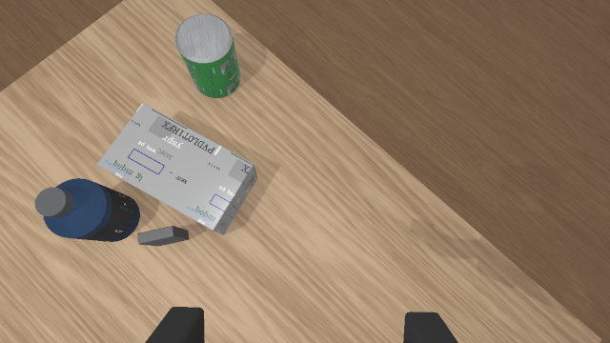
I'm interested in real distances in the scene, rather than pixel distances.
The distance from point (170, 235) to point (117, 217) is 72 millimeters.
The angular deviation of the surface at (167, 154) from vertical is 90°.
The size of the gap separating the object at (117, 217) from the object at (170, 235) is 34 millimeters.
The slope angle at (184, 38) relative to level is 0°.
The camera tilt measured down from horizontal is 75°.
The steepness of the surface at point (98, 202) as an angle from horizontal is 53°.
